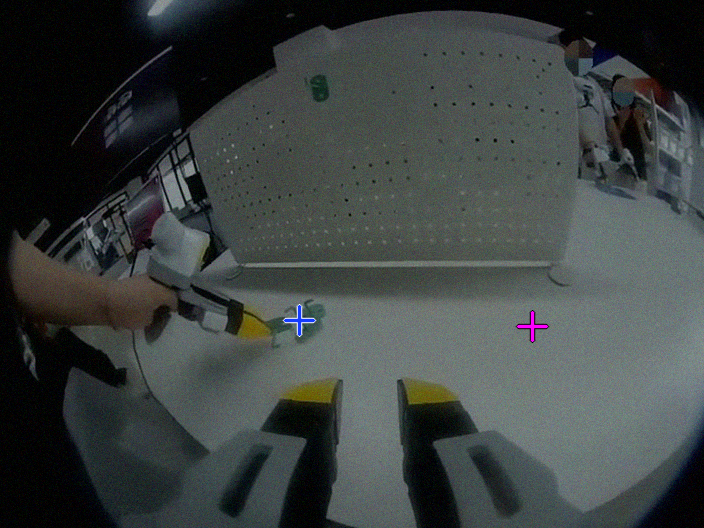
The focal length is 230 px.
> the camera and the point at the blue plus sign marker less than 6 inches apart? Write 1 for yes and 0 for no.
0
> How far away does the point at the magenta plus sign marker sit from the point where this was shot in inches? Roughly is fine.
9 inches from the camera.
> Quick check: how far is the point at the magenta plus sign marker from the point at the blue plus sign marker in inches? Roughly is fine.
Somewhere around 13 inches.
